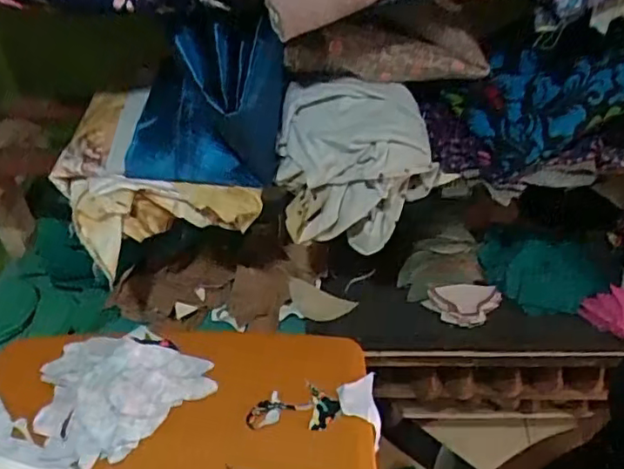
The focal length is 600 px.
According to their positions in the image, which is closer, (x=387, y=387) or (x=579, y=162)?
(x=579, y=162)

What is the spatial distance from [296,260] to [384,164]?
29.8 cm

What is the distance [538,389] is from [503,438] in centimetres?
41.4

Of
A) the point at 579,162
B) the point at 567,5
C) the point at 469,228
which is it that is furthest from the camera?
the point at 469,228

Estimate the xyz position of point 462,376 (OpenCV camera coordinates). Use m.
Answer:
(0.261, 0.245, 1.030)

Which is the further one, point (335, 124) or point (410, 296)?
point (410, 296)

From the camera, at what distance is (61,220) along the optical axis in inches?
41.66

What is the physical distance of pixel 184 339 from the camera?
77.9 cm

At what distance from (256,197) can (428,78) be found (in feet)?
0.881

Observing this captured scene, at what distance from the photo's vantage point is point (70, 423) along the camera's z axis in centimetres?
67.9

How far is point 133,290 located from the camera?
0.930 metres

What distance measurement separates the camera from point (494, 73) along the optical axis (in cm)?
76.5

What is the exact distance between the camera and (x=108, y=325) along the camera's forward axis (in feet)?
3.005

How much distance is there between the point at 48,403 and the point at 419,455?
3.179 feet

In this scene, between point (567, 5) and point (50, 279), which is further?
point (50, 279)

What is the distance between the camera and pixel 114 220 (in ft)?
2.433

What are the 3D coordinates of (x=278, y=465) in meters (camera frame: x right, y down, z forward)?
(-0.037, 0.255, 0.660)

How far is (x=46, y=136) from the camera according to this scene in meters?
1.055

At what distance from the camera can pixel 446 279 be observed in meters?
0.932

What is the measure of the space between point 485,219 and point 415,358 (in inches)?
10.93

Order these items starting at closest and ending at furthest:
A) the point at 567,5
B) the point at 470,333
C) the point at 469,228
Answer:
the point at 567,5, the point at 470,333, the point at 469,228

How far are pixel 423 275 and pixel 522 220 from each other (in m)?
0.224

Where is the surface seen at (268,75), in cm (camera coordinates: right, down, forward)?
(-5.2, -18.9, 71.5)
